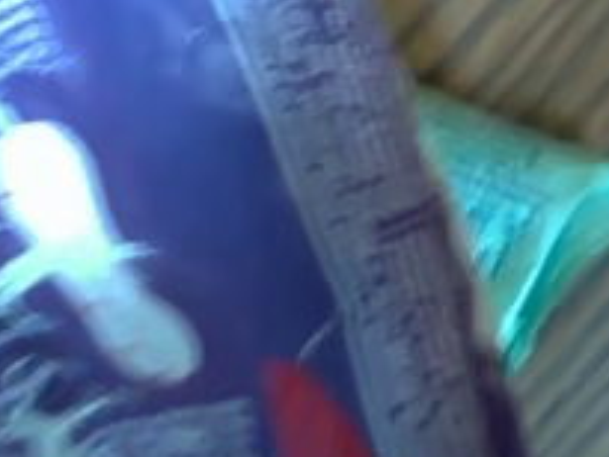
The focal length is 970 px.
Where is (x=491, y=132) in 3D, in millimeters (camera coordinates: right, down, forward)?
(31, -16, 172)

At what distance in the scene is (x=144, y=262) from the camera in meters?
0.113

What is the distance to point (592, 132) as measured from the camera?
0.175 metres

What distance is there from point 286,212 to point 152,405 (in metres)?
0.028

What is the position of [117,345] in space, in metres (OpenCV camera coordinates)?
(-0.023, 0.014, 0.114)

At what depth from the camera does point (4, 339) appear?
117mm

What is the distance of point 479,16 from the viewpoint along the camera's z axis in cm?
17.2

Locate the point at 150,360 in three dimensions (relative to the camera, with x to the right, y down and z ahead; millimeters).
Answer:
(-18, 16, 113)

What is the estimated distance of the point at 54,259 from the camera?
0.115 meters

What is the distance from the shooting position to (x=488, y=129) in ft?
0.564

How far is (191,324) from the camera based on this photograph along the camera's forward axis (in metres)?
0.112

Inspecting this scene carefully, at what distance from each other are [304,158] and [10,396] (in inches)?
1.85

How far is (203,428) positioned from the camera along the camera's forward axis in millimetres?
111

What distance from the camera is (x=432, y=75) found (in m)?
0.174
